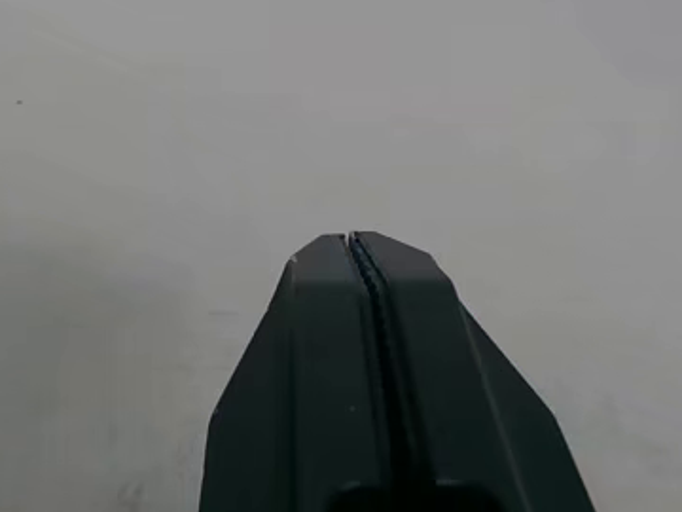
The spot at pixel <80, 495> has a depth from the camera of 5 in.
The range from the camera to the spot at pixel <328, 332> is 3 in.
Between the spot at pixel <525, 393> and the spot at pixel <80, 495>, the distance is 4 in.
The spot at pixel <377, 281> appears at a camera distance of 3 in.
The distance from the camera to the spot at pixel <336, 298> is 3 in.
